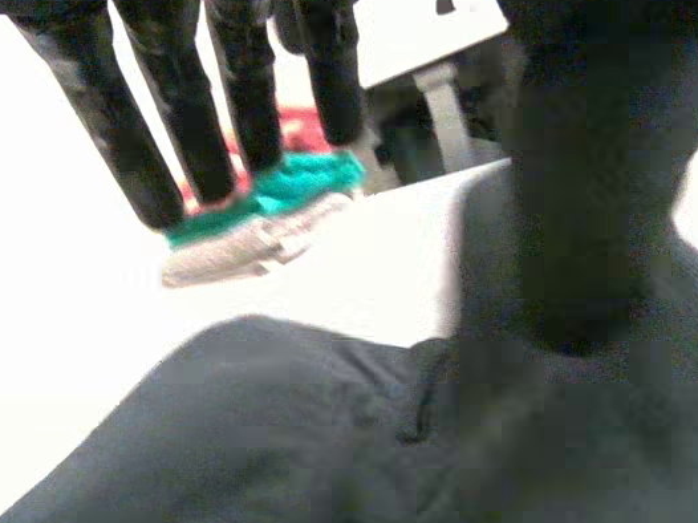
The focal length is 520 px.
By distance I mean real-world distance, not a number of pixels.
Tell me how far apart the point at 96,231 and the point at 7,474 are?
552mm

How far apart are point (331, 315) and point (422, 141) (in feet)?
5.55

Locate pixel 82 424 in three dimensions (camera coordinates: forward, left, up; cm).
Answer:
(35.2, 18.6, -11.4)

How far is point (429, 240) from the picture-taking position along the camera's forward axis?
0.44 m

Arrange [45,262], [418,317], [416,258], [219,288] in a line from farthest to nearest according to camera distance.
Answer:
[45,262] → [219,288] → [416,258] → [418,317]

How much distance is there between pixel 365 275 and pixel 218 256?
7.27 inches

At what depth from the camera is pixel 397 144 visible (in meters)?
1.99

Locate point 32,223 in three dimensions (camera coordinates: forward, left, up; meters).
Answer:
(0.725, 0.450, 0.054)

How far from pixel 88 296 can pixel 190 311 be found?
1.200ft

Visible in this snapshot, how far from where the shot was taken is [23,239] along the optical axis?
709mm

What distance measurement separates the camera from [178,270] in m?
0.57

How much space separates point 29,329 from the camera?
2.267ft

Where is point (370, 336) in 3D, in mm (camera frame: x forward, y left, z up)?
(320, -13, -46)

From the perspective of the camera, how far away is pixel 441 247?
1.369 feet

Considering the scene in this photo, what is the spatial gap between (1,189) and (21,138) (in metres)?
0.09

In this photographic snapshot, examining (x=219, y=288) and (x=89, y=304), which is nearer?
(x=219, y=288)

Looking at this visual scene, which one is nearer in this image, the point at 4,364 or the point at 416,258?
the point at 416,258

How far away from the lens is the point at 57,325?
71.4cm

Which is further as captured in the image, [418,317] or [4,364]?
[4,364]

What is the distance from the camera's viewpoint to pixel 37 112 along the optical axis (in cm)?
76.5

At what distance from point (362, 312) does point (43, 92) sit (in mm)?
696

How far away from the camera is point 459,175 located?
23.72 inches

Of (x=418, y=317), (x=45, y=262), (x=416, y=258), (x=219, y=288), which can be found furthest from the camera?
(x=45, y=262)
